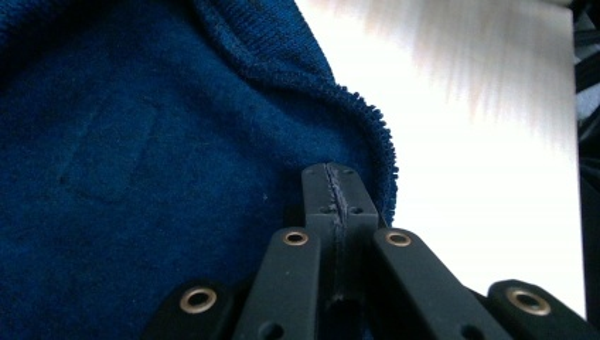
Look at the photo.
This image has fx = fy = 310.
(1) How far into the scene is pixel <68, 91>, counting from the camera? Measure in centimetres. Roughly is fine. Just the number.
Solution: 10
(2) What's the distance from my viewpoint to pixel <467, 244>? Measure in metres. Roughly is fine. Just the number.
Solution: 0.13
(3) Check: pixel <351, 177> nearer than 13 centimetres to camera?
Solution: yep
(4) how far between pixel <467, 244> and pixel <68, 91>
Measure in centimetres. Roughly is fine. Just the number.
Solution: 16
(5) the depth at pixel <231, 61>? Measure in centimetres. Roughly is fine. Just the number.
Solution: 11
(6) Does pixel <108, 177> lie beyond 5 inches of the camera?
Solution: nope
